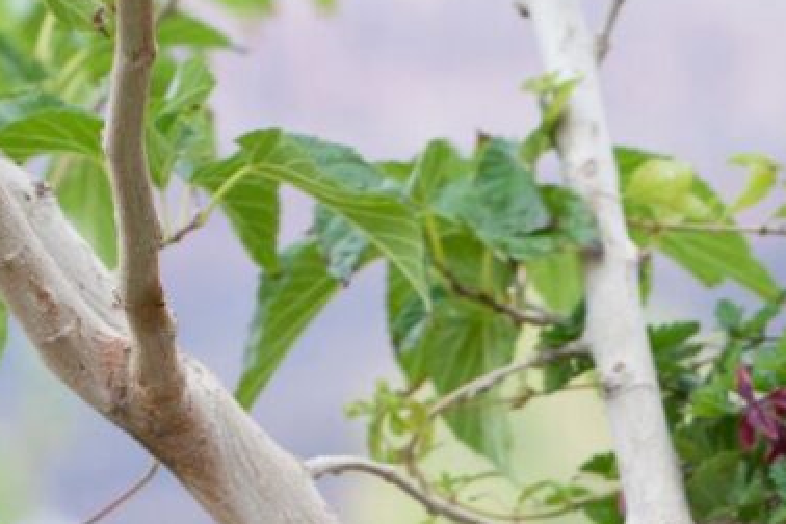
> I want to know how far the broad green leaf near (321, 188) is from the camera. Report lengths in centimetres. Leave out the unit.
178
